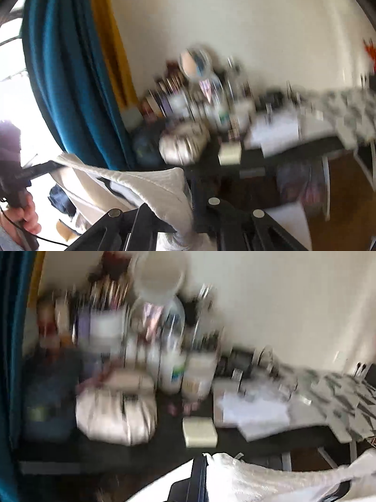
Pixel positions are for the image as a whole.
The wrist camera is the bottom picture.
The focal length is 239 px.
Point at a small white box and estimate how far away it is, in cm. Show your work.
Position in the image: (200, 432)
Edge pixels: (183, 432), (216, 432)
Apparent span = 216 - 183 = 33 px
Real span ≈ 8.4 cm
Distance from the camera = focal length * real span / apparent span = 239 * 8.4 / 33 = 60.8 cm
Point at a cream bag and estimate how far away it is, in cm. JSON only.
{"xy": [117, 415], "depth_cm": 46.2}
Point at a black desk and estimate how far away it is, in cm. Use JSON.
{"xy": [140, 458], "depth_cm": 48.0}
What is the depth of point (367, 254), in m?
0.906
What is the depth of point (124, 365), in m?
0.649
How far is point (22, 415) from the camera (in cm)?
36.6
